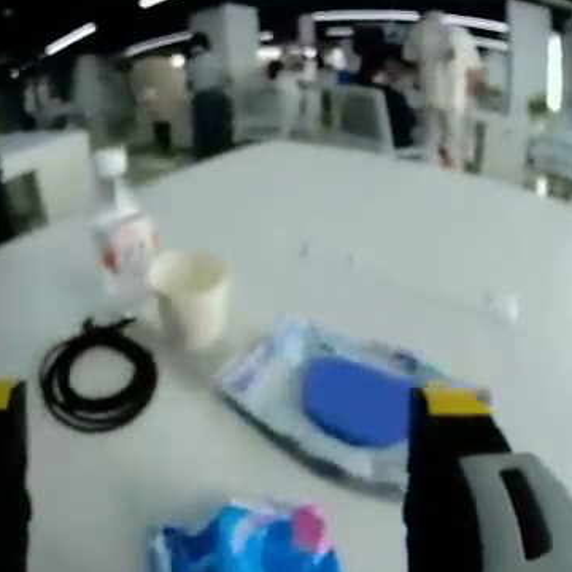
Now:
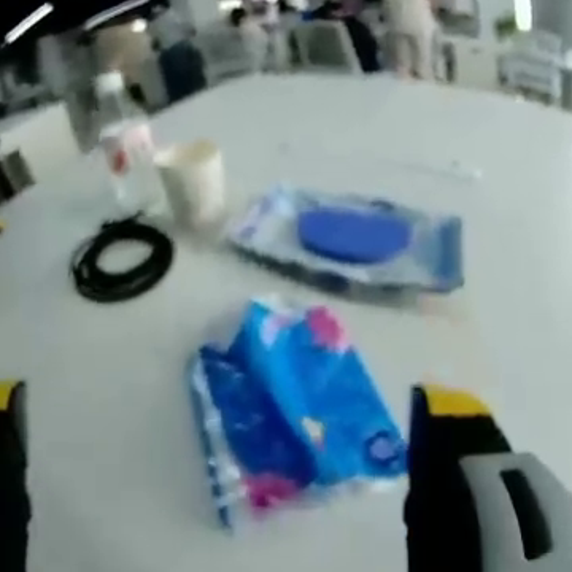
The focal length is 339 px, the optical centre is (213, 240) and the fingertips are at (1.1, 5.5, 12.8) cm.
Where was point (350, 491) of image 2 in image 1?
out of view
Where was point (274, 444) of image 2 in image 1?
out of view
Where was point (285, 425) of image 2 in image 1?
out of view
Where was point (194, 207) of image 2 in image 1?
[188, 332]
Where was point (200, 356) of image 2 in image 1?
[165, 538]
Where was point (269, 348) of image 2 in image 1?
[239, 553]
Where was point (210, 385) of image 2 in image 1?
out of view
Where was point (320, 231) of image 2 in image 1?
[326, 397]
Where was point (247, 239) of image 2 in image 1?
[241, 392]
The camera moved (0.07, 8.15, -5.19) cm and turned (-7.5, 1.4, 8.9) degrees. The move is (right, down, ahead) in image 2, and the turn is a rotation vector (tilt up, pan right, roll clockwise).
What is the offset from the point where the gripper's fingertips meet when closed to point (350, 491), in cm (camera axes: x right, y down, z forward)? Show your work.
Same point in image 1: out of view, so can't triangulate
Depth: about 13.3 cm
Right of the camera: about 7.4 cm
Down from the camera: about 13.4 cm
Offset = (right, down, depth) - fingertips = (7.4, 13.4, 13.3) - (1.1, 5.5, 12.8) = (6.3, 7.9, 0.5) cm
Between the fingers? no
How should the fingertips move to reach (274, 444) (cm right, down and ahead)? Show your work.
Same point in image 1: out of view, so can't triangulate
Depth: about 15.8 cm
Right of the camera: about 3.3 cm
Down from the camera: about 11.1 cm
Offset = (right, down, depth) - fingertips = (3.3, 11.1, 15.8) - (1.1, 5.5, 12.8) = (2.2, 5.6, 3.0) cm
Between the fingers? no
